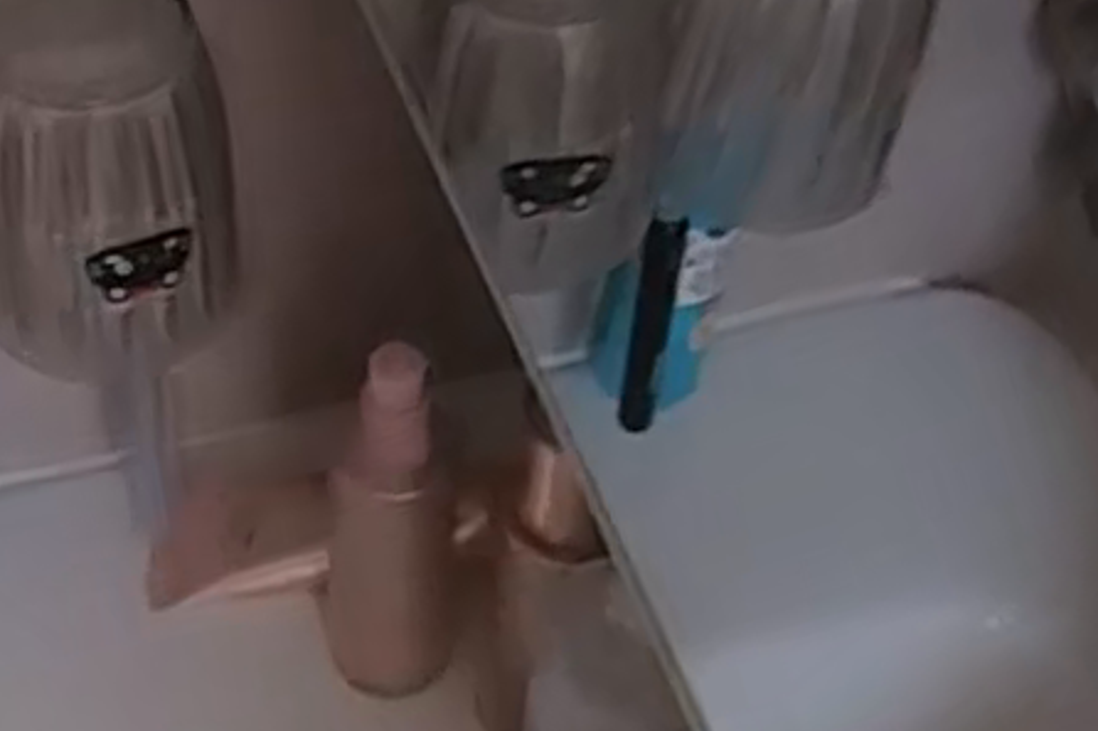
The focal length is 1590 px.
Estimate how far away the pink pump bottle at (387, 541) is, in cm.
53.7
